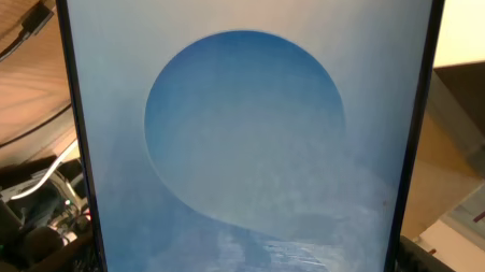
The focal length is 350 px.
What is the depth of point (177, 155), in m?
0.08
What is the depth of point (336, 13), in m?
0.07
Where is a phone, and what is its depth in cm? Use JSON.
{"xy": [251, 41], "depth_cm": 7.0}
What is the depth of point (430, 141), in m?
0.99
